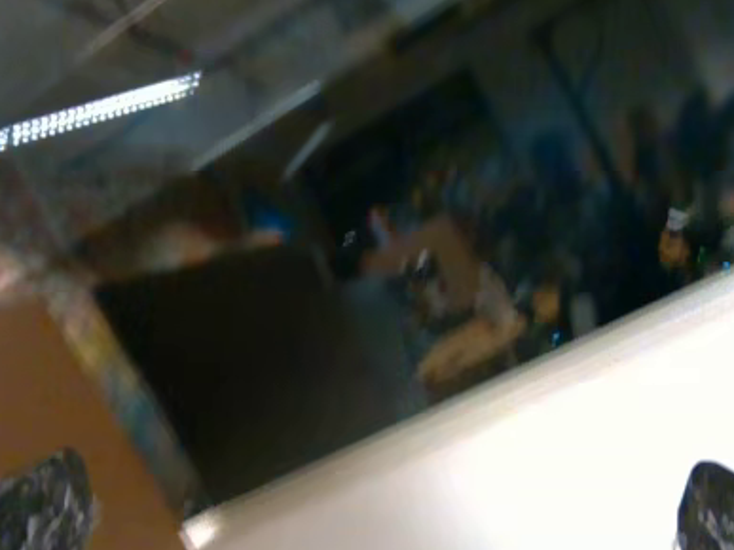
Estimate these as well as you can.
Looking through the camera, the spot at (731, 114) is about 2.08 m away.
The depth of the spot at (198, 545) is 0.86 m.
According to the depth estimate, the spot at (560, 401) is 0.71 m from the camera.
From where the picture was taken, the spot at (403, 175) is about 2.36 m away.
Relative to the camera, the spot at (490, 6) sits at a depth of 2.16 m.
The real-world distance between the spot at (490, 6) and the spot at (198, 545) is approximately 1.98 m.
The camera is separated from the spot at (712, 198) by 2.15 m.
